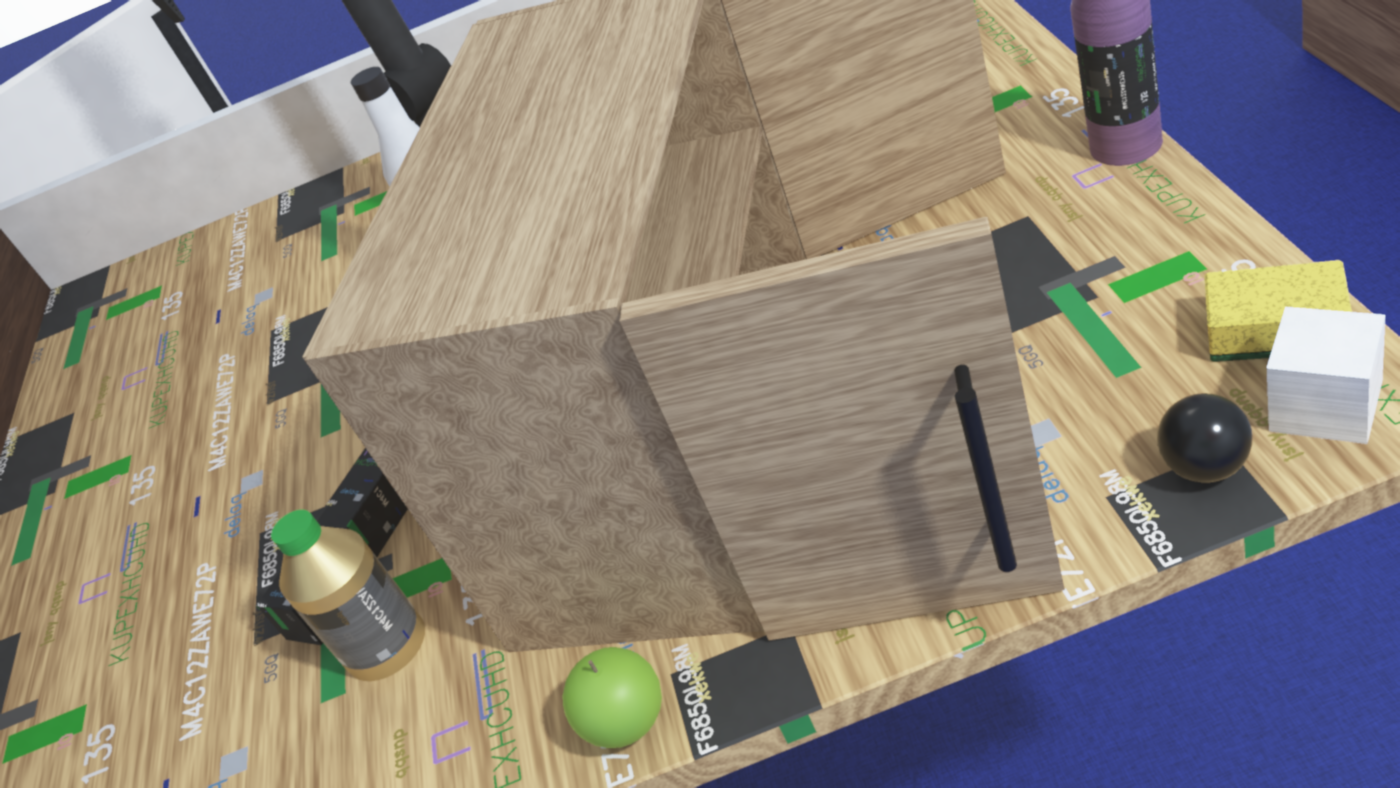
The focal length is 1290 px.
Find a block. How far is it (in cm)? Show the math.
Location: (1325, 374)
Opposite edges: (1317, 437), (1331, 311)
Size in pixels = √((1331 − 1317)² + (437 − 311)²) = 127 px
Actual size ≈ 8.1 cm
Distance = focal length × actual size / size in pixels = 1290 × 8.1 / 127 = 82.3 cm
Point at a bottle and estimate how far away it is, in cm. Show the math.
Location: (347, 597)
Opposite edges: (306, 622), (379, 562)
Size in pixels = √((379 − 306)² + (622 − 562)²) = 94 px
Actual size ≈ 6.3 cm
Distance = focal length × actual size / size in pixels = 1290 × 6.3 / 94 = 86.5 cm
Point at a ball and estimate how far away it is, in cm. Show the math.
Location: (1204, 437)
Opposite edges: (1205, 393), (1205, 481)
Size in pixels = 481 − 393 = 88 px
Actual size ≈ 5.5 cm
Distance = focal length × actual size / size in pixels = 1290 × 5.5 / 88 = 80.6 cm
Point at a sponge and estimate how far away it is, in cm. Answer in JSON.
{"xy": [1264, 302], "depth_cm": 87.5}
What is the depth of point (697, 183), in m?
1.000
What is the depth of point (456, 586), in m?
0.975
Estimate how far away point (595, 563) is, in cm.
82.5
